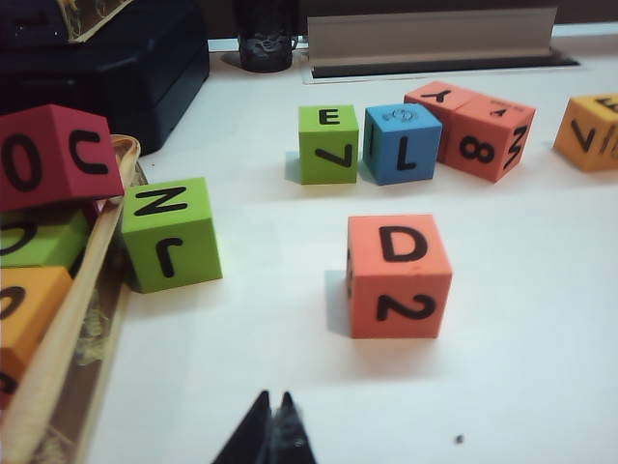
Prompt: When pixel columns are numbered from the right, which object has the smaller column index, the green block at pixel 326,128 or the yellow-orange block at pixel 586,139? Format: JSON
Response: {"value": "the yellow-orange block"}

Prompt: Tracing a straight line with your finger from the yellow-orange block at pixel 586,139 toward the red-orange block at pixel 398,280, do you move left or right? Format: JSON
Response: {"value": "left"}

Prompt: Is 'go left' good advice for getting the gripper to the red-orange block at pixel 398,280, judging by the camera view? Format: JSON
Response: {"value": "no"}

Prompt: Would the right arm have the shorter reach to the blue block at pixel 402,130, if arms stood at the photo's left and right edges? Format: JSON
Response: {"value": "yes"}

